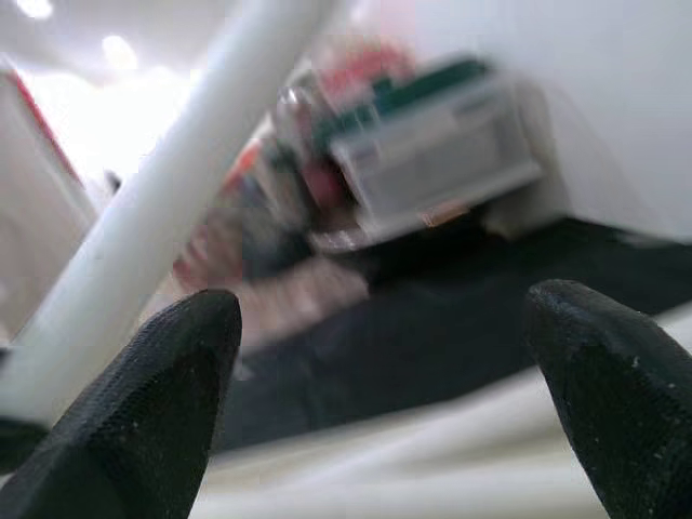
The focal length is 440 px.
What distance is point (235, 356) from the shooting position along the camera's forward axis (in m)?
0.094

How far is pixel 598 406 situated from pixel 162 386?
71mm

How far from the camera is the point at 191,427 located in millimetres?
73

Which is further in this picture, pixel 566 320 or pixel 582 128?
pixel 582 128

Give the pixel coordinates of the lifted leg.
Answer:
(162, 217)

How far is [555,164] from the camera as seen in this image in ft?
1.968

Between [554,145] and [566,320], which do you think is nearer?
[566,320]

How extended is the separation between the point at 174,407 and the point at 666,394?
71 mm

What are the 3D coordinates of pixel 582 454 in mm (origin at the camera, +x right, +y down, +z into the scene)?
(43, 37, 81)

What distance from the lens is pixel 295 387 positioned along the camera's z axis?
0.482 m

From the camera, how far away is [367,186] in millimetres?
634

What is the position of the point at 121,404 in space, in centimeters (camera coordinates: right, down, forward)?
(-3.1, 2.0, 5.9)

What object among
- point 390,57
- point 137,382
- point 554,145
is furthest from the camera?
point 390,57

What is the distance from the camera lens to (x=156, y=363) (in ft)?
0.218

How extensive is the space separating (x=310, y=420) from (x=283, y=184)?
0.631 m

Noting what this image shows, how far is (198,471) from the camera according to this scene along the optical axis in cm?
7.5

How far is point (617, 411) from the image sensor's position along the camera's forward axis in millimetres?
69

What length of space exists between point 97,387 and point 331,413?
1.206 ft
